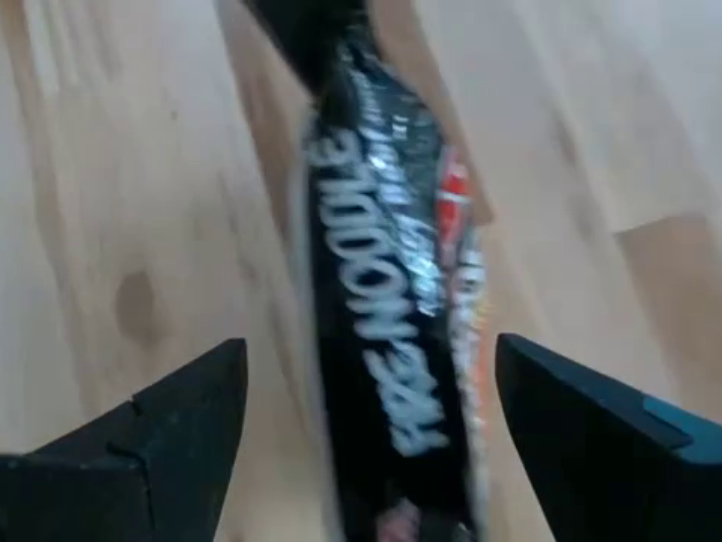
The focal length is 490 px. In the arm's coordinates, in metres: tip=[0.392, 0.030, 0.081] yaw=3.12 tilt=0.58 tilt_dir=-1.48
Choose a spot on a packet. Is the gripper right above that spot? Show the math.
Packet: at (388, 271)
Going straight down, the gripper lands at: (377, 355)
Gap right in the image ≈ 0.002 m
Gap up in the image ≈ 0.014 m
Image right, in the arm's axes = (cos(yaw), sin(yaw)) = (cos(3.12), sin(3.12)) = (-1.000, 0.022)
Image up, in the arm's axes = (-sin(yaw), cos(yaw)) = (-0.022, -1.000)
Move = gap right * image right + gap up * image up = 0.002 * (-1.000, 0.022) + 0.014 * (-0.022, -1.000) = (-0.002, -0.014) m
Goal = tip + move = (0.392, 0.030) + (-0.002, -0.014) = (0.390, 0.016) m
Distance to move = sqrt((-0.002)^2 + (-0.014)^2) = 0.014 m
Lined up (within 0.02 m)? 0.014 < 0.02, so yes
